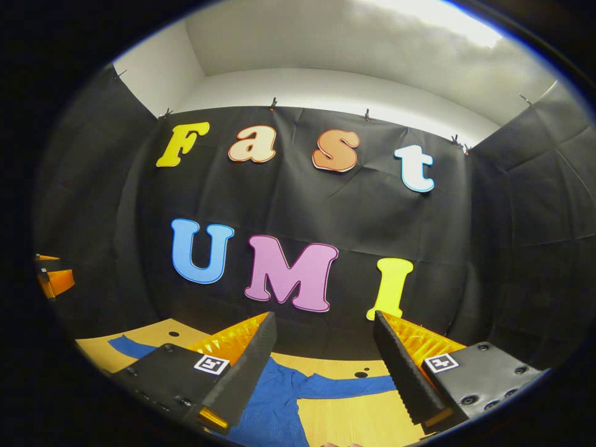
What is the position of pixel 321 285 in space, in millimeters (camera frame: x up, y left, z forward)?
(-262, -85, 709)

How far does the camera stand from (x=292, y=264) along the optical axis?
0.74 metres

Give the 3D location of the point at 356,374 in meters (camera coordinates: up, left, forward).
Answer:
(-0.700, -0.210, 0.564)

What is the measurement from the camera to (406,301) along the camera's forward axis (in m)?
0.67

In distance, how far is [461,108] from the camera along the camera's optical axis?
3.430ft

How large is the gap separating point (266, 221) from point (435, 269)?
29.20 inches

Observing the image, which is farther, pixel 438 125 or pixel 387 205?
pixel 438 125

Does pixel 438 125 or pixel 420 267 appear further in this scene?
pixel 438 125

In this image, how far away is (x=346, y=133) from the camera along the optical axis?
2.609 feet

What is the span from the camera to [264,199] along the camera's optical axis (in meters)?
0.79

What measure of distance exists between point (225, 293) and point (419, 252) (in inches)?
33.07

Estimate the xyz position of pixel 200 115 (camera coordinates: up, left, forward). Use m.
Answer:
(0.694, 0.581, 0.890)

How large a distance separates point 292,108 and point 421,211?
83.0 centimetres

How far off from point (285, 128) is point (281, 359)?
1.17 metres

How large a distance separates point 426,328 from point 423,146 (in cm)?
98.9

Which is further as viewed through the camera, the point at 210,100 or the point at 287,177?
the point at 210,100

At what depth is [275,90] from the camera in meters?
0.92

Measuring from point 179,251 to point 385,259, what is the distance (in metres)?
0.90

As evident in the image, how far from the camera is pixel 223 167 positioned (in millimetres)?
834

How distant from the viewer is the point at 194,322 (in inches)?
30.28

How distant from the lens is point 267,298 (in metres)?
0.73
